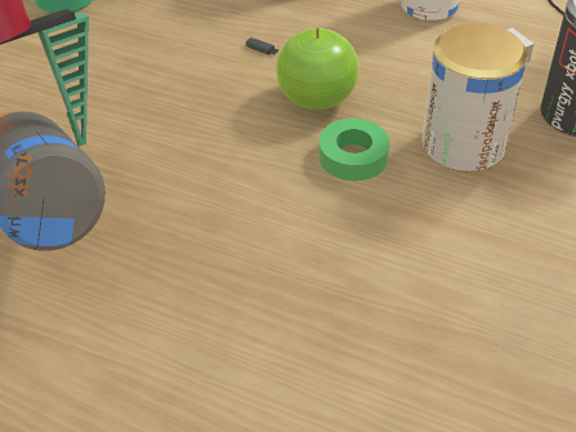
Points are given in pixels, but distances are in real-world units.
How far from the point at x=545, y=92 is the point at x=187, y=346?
That's roughly 15.8 in.

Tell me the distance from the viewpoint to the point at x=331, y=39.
Maybe 29.0 in.

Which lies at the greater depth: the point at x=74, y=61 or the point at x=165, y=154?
The point at x=165, y=154, I'd say.

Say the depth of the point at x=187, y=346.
I'd estimate 23.5 in.

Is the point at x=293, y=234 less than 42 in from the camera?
yes

